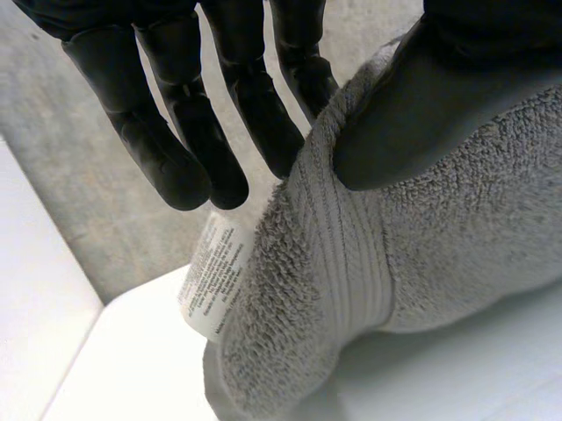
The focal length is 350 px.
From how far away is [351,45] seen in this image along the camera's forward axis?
68.6 centimetres

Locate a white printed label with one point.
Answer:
(214,271)

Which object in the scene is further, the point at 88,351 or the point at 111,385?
the point at 88,351

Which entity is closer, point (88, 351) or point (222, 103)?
point (88, 351)

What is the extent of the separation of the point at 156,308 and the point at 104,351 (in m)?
0.096

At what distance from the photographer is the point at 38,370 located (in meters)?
0.431

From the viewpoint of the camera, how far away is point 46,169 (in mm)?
611

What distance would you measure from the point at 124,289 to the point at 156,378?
1.108ft

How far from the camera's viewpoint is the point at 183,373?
1.275 feet

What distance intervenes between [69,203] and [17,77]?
0.731 ft

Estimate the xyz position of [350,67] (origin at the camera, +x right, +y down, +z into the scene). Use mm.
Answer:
(140, -298, 699)

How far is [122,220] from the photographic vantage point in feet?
2.164

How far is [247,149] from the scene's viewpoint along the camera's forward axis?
0.682m

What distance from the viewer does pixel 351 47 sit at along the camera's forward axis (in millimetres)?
688

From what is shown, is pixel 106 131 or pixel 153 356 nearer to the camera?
pixel 153 356

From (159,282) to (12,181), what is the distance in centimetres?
29.8

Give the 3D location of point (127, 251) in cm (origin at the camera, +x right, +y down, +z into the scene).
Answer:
(-30.2, 7.4, 67.4)

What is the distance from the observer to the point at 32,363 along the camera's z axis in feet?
1.407
